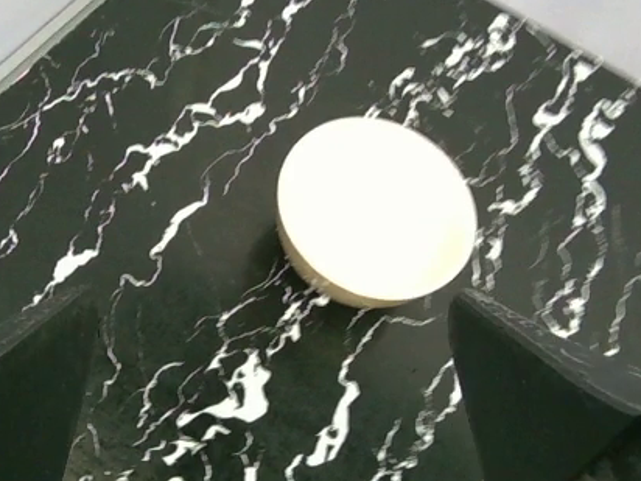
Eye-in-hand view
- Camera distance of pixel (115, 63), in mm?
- Around 414 millimetres.
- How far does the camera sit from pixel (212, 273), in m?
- About 0.364 metres from the camera.
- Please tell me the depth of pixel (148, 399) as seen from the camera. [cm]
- 32.3 centimetres from the camera.
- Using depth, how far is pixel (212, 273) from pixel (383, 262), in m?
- My estimate is 0.102 metres.
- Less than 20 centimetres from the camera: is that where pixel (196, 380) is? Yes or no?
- No.
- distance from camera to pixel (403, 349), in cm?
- 37.5 centimetres, roughly.
